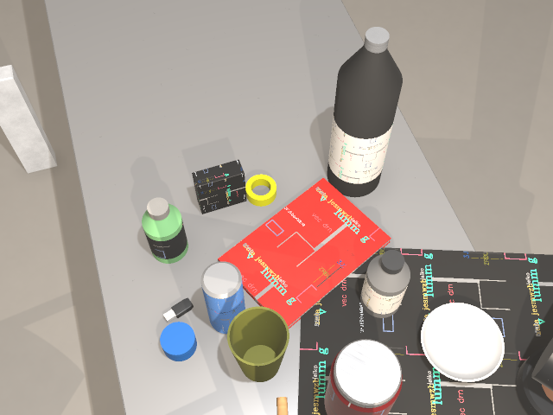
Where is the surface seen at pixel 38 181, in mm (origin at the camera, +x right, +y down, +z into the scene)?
(-754, -81, 2093)

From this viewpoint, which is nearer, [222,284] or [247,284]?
[222,284]

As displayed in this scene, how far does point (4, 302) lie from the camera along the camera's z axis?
74.03 inches

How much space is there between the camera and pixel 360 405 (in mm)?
761

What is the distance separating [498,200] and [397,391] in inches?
55.98

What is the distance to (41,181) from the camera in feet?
6.874

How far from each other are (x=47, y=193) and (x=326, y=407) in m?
1.462

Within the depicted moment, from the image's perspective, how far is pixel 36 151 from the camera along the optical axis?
203.5 cm

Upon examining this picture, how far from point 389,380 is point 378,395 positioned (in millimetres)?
22

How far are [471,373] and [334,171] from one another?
0.359 metres

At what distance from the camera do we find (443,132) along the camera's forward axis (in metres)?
2.190

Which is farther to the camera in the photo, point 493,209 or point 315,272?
point 493,209

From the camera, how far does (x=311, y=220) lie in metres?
1.034

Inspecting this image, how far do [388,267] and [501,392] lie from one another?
0.243 meters

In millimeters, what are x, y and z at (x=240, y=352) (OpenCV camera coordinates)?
(-49, 199, 908)

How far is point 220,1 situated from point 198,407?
2.613 feet

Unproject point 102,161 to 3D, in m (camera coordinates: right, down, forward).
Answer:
(-0.292, -0.078, 1.110)

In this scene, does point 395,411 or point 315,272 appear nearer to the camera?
point 395,411

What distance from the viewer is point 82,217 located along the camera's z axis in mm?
2025

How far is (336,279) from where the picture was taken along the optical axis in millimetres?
981

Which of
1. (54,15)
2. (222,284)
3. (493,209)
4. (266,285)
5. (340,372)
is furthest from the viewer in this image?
(493,209)

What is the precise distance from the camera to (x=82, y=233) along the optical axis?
199.7 cm

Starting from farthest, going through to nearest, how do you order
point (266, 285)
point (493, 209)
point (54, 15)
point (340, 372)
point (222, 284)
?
1. point (493, 209)
2. point (54, 15)
3. point (266, 285)
4. point (222, 284)
5. point (340, 372)
